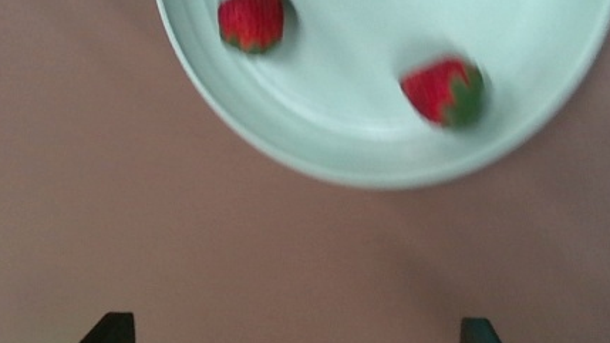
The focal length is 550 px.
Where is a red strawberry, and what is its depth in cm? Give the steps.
Pixel: (250, 13)
Edge pixels: (218, 17), (281, 11)
Apparent size = √((281 - 218)² + (17 - 11)²) = 63 px
True size ≈ 3.0 cm
Depth = focal length · true size / apparent size = 550 · 3.0 / 63 = 26.2 cm
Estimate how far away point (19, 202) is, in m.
0.378
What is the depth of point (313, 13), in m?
0.259
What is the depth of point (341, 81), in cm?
26.5
